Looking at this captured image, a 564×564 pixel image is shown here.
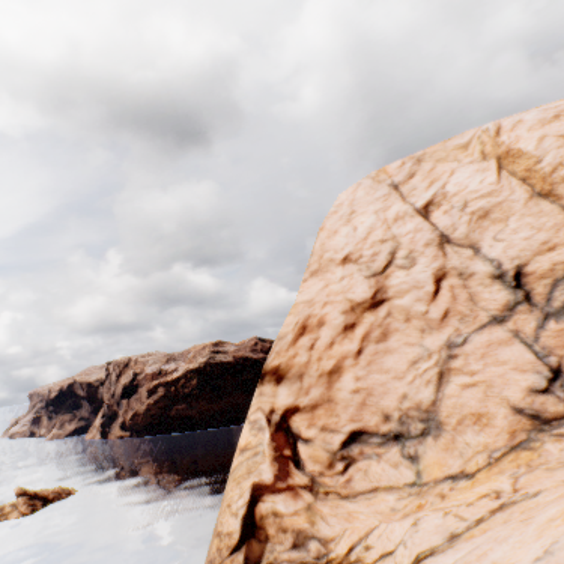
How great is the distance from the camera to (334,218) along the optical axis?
152 ft

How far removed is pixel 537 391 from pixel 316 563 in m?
15.6

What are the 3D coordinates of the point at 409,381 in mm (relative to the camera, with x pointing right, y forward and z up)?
(8360, 35272, -6781)

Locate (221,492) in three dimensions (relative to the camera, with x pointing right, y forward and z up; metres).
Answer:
(-6.03, 45.69, -19.84)

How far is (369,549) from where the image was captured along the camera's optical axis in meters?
25.1

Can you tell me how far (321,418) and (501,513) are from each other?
1688 centimetres

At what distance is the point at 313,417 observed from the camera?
37.7 metres

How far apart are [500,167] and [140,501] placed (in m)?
42.2

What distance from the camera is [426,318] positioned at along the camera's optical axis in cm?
3689

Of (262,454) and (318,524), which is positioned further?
(262,454)

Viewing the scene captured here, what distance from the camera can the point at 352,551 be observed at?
85.2 ft

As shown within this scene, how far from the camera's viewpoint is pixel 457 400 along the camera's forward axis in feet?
107

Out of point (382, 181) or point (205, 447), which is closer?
point (382, 181)

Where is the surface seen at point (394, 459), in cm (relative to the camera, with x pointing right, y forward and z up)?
(707, 3404, -1173)

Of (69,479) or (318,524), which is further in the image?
(69,479)

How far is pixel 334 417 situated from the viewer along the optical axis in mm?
37111

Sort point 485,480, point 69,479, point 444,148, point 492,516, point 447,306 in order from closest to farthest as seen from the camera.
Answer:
1. point 492,516
2. point 485,480
3. point 447,306
4. point 444,148
5. point 69,479

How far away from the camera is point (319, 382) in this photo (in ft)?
127

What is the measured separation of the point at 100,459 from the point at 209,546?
47205 millimetres

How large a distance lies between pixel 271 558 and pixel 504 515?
13243 mm

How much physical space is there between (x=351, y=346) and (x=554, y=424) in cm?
1392

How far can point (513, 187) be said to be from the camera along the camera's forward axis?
35878 millimetres

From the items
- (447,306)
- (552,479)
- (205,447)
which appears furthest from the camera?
(205,447)
